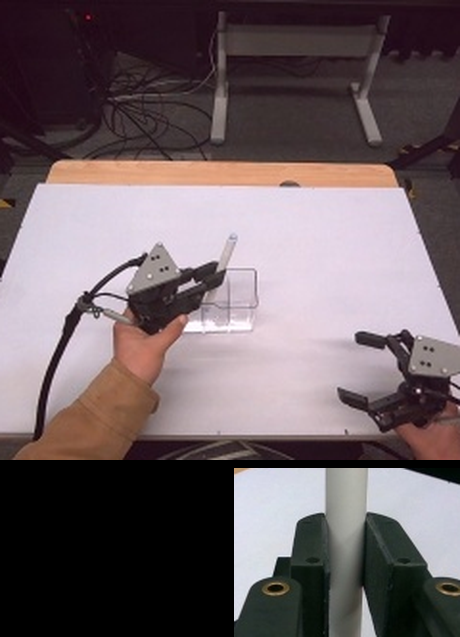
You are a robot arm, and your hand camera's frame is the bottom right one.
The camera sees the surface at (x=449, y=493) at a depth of 47.1 centimeters.
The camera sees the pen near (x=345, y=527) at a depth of 11.0 centimeters.
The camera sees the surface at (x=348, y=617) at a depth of 11.4 centimeters.
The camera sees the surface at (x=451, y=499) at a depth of 45.7 centimeters.
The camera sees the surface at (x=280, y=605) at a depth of 6.9 centimeters.
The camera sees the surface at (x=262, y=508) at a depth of 39.3 centimeters.
